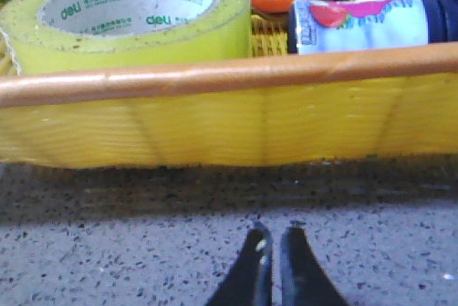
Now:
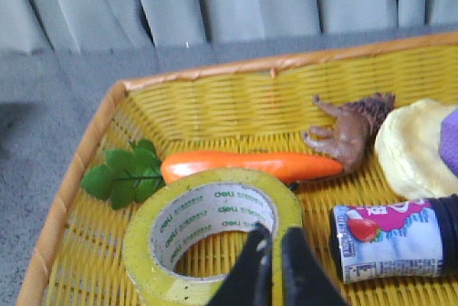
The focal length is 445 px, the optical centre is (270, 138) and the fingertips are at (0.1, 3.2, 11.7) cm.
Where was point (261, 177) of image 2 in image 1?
out of view
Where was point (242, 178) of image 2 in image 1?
out of view
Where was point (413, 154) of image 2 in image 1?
out of view
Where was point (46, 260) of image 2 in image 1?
out of view
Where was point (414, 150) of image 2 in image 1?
out of view
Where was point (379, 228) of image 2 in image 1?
[349, 14]
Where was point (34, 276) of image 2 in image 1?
out of view
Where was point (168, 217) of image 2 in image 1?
[74, 5]
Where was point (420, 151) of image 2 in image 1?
out of view
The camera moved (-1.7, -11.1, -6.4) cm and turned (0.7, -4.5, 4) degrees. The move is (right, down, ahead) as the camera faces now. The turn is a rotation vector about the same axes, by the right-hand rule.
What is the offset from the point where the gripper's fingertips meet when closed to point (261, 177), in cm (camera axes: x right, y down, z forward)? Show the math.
Match in image 1: out of view, so can't triangulate
Estimated depth ~ 30.9 cm
Right of the camera = (x - centre x) * depth / focal length = (261 - 270) * 30.9 / 445 = -0.6 cm
Down from the camera = (y - centre y) * depth / focal length = (177 - 138) * 30.9 / 445 = 2.7 cm
From the fingertips = (right, down, depth) - fingertips = (-0.6, 2.7, 30.9) - (0.1, 3.2, 11.7) = (-0.7, -0.5, 19.2) cm
If I closed now, would that point be between the fingertips? no
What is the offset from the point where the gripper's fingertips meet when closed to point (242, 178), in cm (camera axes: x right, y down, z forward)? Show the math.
Match in image 1: out of view, so can't triangulate
Estimated depth ~ 31.0 cm
Right of the camera = (x - centre x) * depth / focal length = (242 - 270) * 31.0 / 445 = -2.0 cm
Down from the camera = (y - centre y) * depth / focal length = (178 - 138) * 31.0 / 445 = 2.8 cm
From the fingertips = (right, down, depth) - fingertips = (-2.0, 2.8, 31.0) - (0.1, 3.2, 11.7) = (-2.1, -0.4, 19.3) cm
If I closed now, would that point be between the fingertips? no
